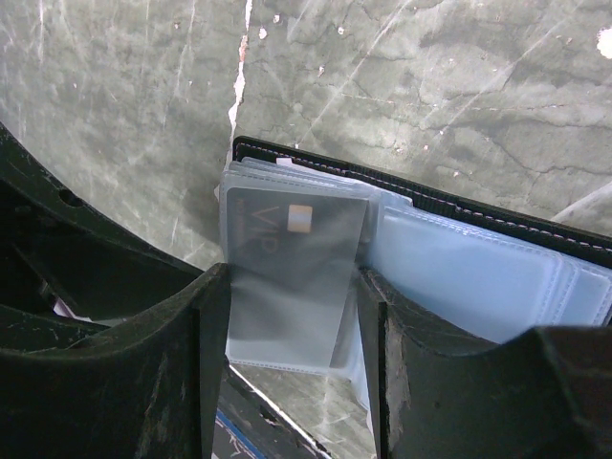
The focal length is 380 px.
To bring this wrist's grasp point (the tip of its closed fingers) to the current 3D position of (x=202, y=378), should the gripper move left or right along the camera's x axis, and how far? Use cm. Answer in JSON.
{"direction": "left", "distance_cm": 2.8}

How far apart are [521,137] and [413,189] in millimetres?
35

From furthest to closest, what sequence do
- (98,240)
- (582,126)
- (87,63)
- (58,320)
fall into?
(87,63) → (98,240) → (58,320) → (582,126)

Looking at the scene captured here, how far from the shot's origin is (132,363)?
6.6 centimetres

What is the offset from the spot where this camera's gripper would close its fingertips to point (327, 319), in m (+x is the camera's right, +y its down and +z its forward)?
(0.009, 0.021, 0.005)

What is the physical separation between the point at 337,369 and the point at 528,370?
0.135 meters

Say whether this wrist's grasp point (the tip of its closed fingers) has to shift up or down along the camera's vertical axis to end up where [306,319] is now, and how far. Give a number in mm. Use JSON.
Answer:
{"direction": "down", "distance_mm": 22}

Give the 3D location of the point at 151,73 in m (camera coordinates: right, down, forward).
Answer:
(-0.084, -0.080, 0.195)

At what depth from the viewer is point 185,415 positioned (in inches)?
3.66

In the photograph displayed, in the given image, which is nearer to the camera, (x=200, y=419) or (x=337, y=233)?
(x=200, y=419)

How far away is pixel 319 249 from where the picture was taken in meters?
0.141

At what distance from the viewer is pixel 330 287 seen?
147 millimetres

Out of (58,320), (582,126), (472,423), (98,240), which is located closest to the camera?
(472,423)

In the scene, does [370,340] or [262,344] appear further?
[262,344]

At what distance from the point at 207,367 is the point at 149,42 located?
6.42 inches

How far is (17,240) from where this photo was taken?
142mm

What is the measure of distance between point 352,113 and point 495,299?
0.077 m

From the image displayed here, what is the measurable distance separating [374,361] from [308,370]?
0.201 feet

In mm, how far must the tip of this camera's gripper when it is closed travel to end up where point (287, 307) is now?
19

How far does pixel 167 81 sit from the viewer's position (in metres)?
0.189

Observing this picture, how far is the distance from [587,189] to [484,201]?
2.6cm

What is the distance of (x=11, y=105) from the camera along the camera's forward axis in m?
0.332

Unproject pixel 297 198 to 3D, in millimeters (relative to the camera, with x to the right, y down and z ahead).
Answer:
(-5, -10, 134)

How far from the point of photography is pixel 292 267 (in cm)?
14.6

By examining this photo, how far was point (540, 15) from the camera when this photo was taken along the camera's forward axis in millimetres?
93

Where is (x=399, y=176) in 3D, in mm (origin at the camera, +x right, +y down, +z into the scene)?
(30, -17, 130)

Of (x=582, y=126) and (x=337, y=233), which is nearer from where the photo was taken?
(x=582, y=126)
